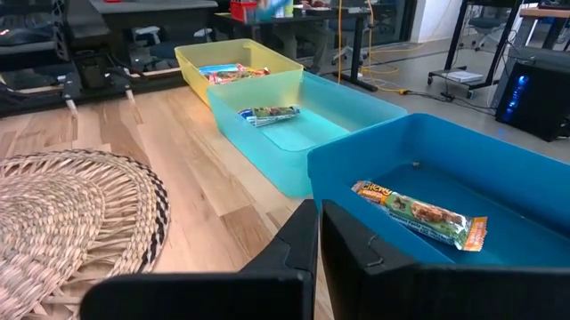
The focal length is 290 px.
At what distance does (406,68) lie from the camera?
3.67 m

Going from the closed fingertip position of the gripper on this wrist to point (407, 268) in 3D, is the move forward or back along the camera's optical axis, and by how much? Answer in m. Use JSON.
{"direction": "back", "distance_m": 0.067}

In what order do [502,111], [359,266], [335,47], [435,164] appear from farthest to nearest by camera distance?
[335,47]
[502,111]
[435,164]
[359,266]

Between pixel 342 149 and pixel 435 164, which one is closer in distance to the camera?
pixel 342 149

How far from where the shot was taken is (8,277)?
23.4 centimetres

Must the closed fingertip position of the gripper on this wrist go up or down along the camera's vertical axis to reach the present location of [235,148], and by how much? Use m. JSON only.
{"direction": "up", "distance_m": 0.034}

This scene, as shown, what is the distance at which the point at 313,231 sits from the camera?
0.08m

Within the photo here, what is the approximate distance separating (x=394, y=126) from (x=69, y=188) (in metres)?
0.39

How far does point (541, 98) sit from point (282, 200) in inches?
102.89

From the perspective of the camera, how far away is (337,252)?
76 mm

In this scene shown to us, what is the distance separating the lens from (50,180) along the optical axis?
352 millimetres

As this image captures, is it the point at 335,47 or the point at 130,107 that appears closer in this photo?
the point at 130,107

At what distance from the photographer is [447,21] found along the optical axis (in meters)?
4.82

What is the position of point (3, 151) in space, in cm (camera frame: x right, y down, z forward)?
(-41.6, -1.1, 41.8)

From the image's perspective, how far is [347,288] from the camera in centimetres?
6.9

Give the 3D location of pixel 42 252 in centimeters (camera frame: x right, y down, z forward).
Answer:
(-21.9, 8.4, 25.5)

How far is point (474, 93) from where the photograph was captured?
9.655 feet

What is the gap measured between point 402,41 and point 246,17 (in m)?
3.70

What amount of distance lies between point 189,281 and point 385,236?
0.21 m

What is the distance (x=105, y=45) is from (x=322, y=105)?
1.500 feet

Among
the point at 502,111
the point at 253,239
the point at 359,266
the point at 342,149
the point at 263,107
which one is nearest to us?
the point at 359,266

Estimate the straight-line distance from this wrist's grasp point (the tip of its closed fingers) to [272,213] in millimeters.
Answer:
201

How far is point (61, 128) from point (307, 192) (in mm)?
441

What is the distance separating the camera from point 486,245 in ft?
0.87

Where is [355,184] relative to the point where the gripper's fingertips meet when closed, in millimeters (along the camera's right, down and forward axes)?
(64, 10, 219)

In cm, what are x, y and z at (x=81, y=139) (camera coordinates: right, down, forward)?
(-32.4, -3.1, 44.9)
